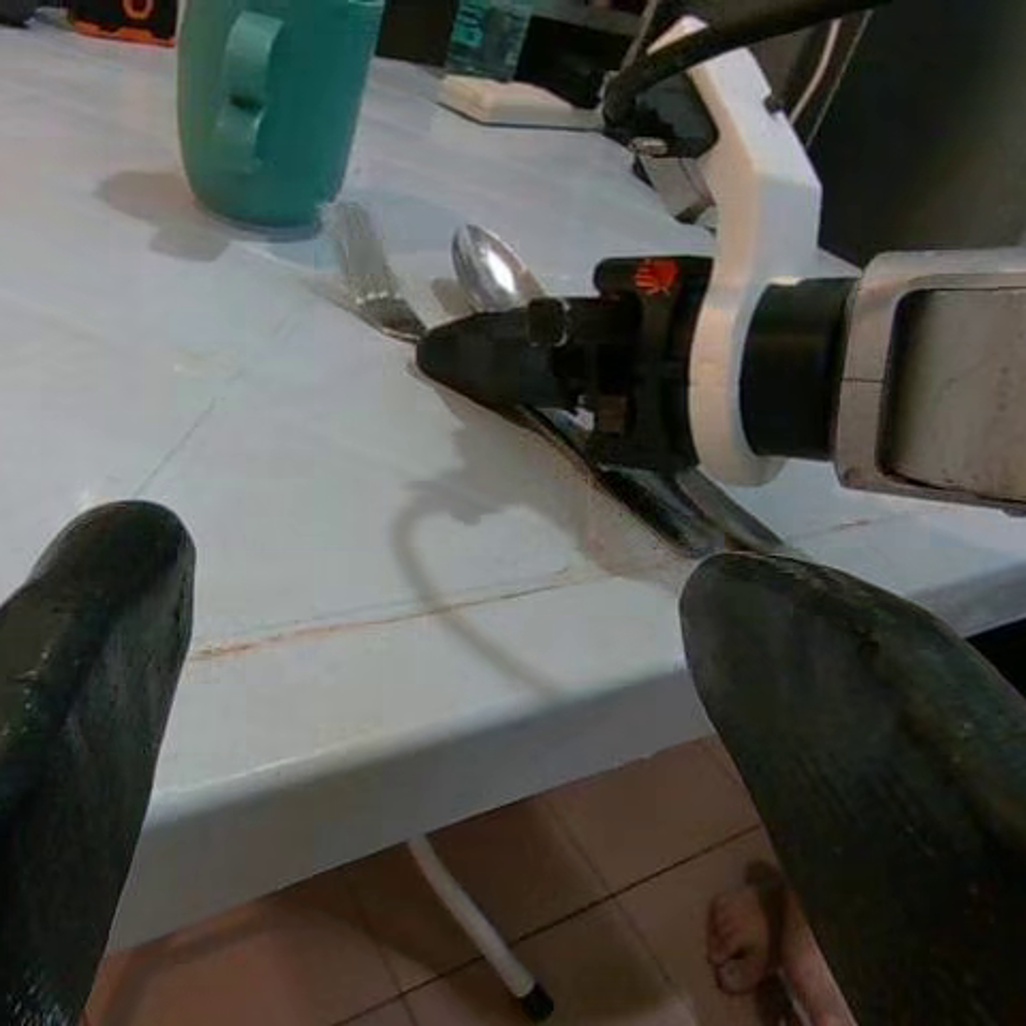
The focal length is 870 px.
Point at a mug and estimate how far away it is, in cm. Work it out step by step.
Position in the image: (263, 107)
Endpoints: (177, 89), (356, 120)
Size in pixels = √((356 - 177)² + (120 - 89)²) = 182 px
Real size ≈ 7.2 cm
Depth = focal length × real size / size in pixels = 870 × 7.2 / 182 = 34.4 cm
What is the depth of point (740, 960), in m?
0.899
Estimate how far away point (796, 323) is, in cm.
20.1
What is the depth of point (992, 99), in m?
0.818
